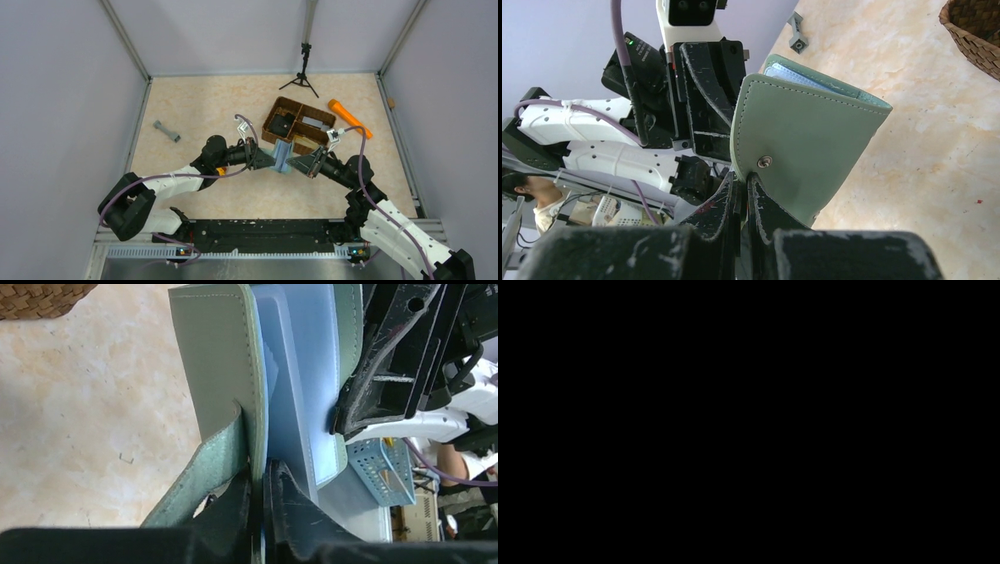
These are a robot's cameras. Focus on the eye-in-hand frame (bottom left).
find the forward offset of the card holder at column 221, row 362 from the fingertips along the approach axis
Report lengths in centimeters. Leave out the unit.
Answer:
1.8
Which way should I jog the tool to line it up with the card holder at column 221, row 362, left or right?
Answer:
left
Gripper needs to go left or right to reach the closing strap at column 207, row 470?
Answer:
left
